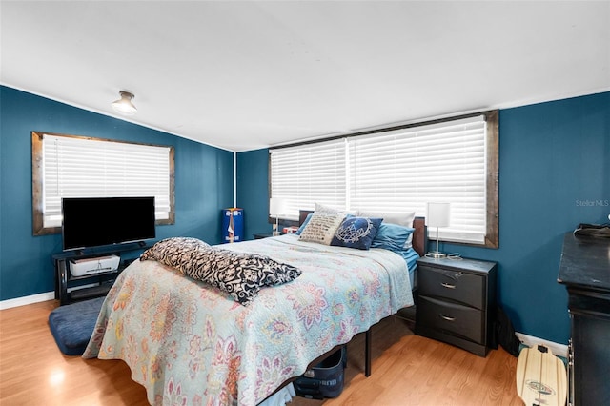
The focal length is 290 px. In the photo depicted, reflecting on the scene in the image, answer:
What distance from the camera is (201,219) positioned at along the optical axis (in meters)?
5.08

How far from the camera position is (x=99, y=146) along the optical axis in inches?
156

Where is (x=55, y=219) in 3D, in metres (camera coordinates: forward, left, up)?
(3.64, 3.18, -0.21)

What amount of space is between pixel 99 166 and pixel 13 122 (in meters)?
0.95

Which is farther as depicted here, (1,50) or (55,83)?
(55,83)

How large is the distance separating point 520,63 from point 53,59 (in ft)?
12.6

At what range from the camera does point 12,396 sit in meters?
1.85

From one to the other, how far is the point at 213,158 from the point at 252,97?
252 cm

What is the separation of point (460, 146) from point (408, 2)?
6.08 ft

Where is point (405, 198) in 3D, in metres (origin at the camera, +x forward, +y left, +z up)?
(3.34, -1.18, 0.05)

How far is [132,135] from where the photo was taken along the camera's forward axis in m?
4.26

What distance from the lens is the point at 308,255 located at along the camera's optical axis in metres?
2.49

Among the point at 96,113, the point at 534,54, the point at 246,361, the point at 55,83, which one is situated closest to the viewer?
the point at 246,361

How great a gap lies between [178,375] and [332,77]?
7.58ft

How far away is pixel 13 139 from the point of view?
3.34m

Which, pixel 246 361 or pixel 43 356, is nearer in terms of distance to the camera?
pixel 246 361

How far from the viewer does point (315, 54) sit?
2.07 metres

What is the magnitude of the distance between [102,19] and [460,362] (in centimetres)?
369

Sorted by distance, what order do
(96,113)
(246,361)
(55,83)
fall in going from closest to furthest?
(246,361), (55,83), (96,113)

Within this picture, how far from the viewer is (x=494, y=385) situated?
6.61ft

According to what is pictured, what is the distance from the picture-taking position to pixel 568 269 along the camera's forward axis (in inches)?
41.4

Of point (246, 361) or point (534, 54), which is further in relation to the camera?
point (534, 54)

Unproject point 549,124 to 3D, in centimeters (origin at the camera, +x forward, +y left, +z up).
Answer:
(245, -210, 67)
